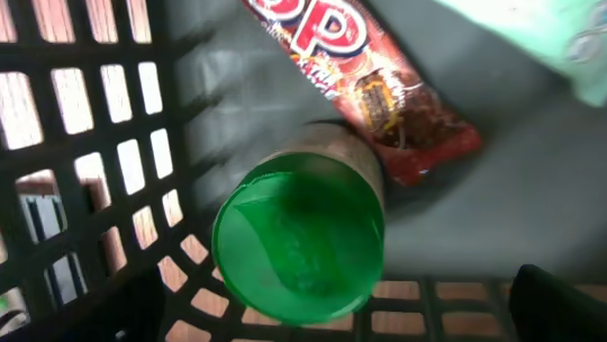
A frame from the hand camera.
- end effector lateral offset to the mint-green packet: 91 millimeters right.
- the green lid horizontal offset from tool tip: 12 millimeters left.
- gripper approach offset of the green lid: 37 millimeters.
- the mint-green packet z distance from camera: 162 millimeters.
